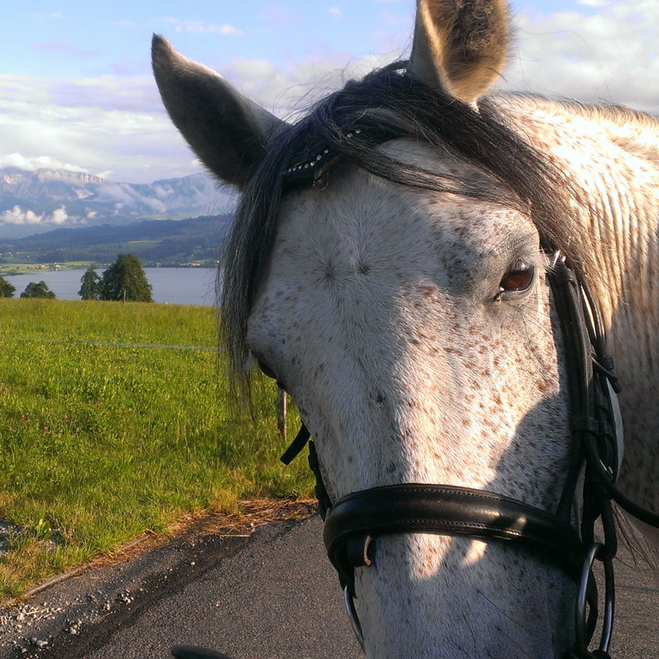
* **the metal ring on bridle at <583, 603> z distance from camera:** 56.8 cm.
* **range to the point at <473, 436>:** 58.2 cm.
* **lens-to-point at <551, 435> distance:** 61.4 cm.
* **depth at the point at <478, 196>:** 65.9 cm.
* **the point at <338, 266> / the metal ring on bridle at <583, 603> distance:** 27.9 cm.
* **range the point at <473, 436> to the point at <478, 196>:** 18.5 cm.
